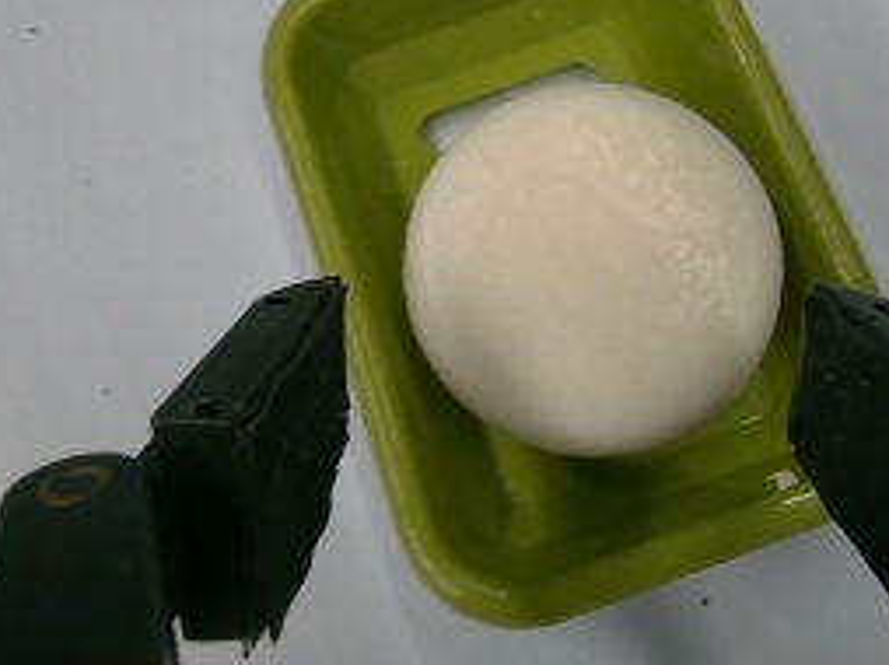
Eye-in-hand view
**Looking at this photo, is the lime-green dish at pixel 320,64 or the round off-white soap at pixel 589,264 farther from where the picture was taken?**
the lime-green dish

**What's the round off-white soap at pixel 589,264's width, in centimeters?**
6.2cm

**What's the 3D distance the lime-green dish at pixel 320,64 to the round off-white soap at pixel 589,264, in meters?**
0.074m

